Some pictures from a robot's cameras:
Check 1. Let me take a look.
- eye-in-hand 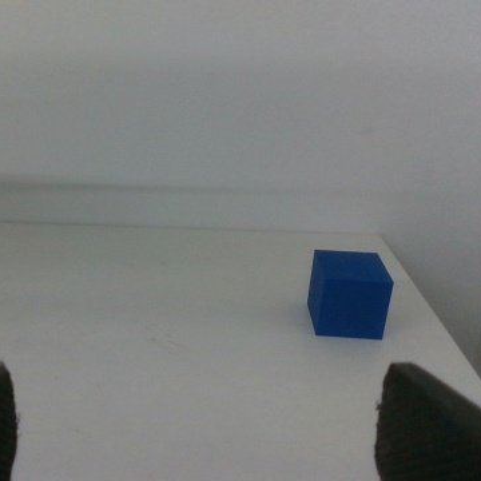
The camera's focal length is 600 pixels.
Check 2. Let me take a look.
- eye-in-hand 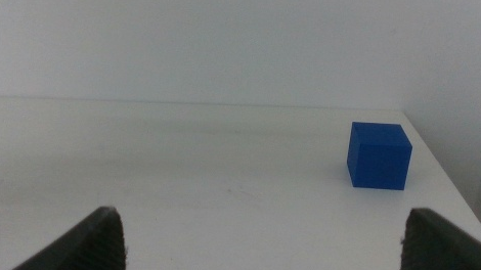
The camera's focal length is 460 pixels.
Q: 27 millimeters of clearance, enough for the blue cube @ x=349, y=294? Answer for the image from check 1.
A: Nope.
